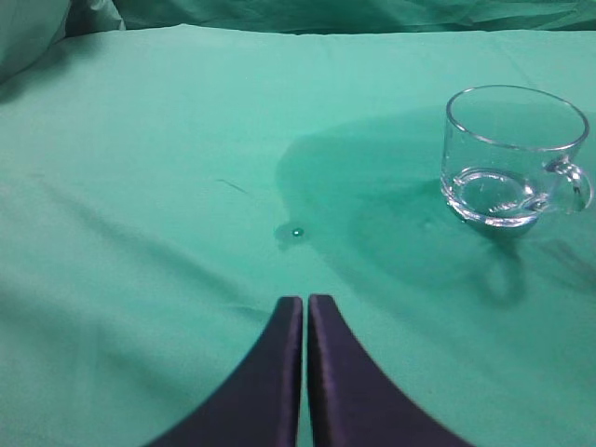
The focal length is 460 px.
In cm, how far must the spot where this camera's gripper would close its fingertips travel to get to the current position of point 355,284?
17.2

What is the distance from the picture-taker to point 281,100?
0.481m

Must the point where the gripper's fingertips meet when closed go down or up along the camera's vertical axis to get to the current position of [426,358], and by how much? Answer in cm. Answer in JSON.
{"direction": "down", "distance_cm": 4.5}

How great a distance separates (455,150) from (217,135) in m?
0.223

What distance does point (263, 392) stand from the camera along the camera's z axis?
74mm

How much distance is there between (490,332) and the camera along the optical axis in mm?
256

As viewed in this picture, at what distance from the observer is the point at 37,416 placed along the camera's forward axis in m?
0.234

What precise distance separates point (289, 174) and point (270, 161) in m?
0.025

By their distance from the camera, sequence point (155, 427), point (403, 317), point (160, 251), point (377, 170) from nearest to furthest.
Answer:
point (155, 427) < point (403, 317) < point (160, 251) < point (377, 170)

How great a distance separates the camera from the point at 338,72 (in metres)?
0.524

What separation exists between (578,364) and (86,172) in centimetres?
37.5

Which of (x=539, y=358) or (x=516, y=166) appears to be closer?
(x=539, y=358)

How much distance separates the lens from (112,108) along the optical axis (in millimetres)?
473

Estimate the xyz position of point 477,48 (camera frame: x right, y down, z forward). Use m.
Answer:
(0.215, -0.191, 0.554)

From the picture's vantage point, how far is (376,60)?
54.2 cm

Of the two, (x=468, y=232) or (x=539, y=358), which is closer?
(x=539, y=358)

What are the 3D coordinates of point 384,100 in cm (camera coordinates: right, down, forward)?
(8.8, -11.1, 47.1)

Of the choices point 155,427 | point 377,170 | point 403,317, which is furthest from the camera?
point 377,170

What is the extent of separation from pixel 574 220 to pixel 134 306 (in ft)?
0.981

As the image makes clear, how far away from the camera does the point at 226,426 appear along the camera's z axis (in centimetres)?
6.5

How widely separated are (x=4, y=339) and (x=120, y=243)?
8.9 cm

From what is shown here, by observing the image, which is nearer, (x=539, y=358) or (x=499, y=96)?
(x=539, y=358)

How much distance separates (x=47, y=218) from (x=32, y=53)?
284 mm

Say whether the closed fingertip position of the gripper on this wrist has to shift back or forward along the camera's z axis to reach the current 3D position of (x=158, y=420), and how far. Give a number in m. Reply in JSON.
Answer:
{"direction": "forward", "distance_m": 0.109}

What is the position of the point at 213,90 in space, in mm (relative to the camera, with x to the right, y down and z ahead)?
(-92, -128, 500)

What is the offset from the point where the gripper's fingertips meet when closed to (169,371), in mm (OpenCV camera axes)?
(-71, 52, 127)

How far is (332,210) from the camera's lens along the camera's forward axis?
0.345 metres
